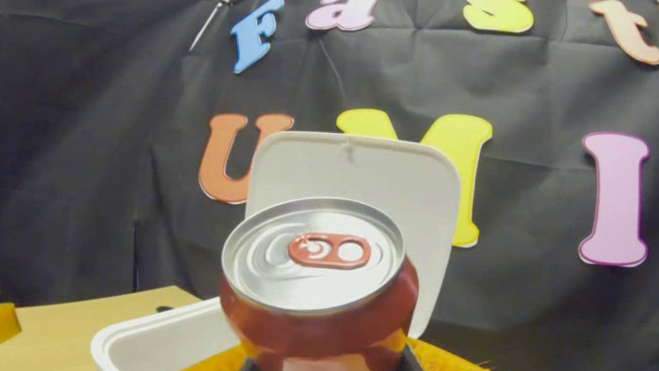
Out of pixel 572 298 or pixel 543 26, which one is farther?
pixel 543 26

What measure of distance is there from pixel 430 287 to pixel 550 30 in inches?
29.51

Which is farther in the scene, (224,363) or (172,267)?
(172,267)

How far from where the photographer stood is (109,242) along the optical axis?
2.823 ft

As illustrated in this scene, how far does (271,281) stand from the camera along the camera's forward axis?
0.266ft

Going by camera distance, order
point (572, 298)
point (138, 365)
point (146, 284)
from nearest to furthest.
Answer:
point (138, 365), point (572, 298), point (146, 284)

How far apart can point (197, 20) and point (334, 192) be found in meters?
1.310

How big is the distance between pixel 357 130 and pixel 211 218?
0.491m

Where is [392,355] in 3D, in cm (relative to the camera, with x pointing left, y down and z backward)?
(-2.4, 7.3, -9.4)

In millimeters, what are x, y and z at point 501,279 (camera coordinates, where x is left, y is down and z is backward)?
(-320, 192, -457)

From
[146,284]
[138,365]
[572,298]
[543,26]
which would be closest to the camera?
[138,365]

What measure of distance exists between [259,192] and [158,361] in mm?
196

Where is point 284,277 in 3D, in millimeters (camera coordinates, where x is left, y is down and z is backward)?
(13, 30, -82)

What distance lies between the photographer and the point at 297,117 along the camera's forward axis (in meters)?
0.754

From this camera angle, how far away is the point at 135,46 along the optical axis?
2.886 ft

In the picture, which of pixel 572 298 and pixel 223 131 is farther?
pixel 223 131

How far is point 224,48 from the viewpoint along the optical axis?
97.8 centimetres

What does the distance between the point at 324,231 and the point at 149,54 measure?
1267 millimetres

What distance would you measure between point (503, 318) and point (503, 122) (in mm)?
437

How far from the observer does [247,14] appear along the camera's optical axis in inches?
38.60

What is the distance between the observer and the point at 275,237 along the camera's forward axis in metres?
0.096

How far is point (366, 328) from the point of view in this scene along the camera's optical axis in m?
0.076

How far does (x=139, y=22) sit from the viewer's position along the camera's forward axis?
0.864 metres
